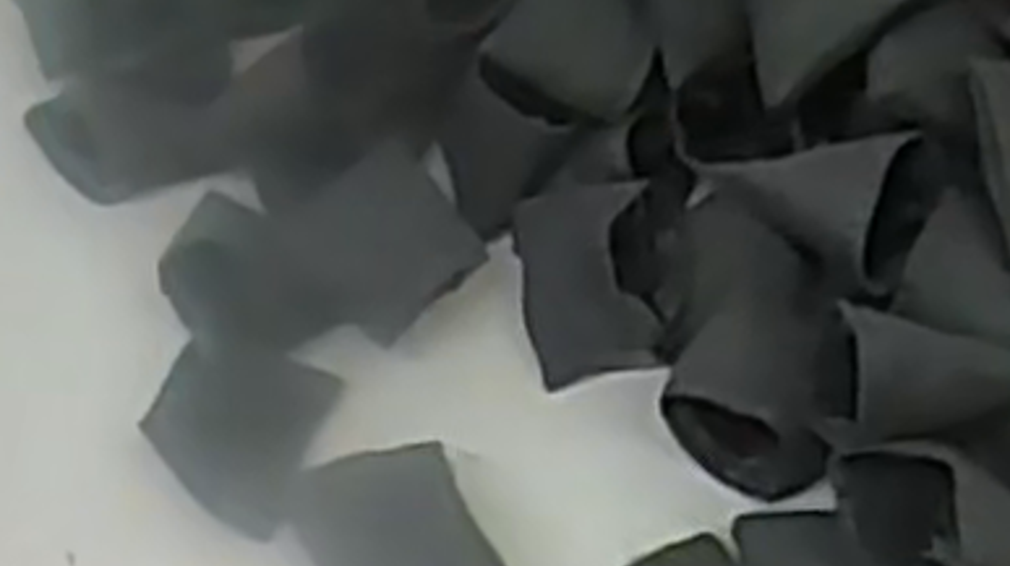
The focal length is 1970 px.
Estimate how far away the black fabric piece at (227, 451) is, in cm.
42.2
